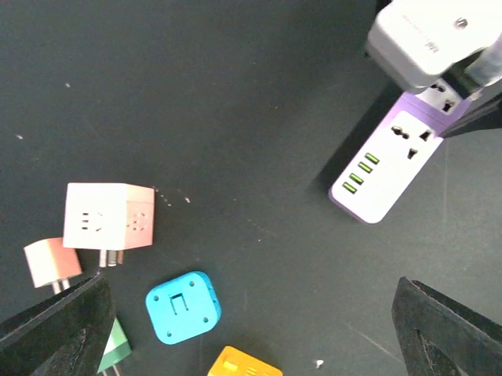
[request] How far away along the pointing direction is the power strip @ (405,140) from the gripper fingertips in mm?
[reply] 180 mm
[request] Distance from the jaw tips to the small pink plug @ (52,262) along the approach axis in mm?
[reply] 162 mm
[request] Is the small pink plug @ (52,262) left or right of the gripper, and by how much in mm?
[reply] 197 mm to the left
[request] is the gripper right of the power strip @ (405,140)
[reply] No
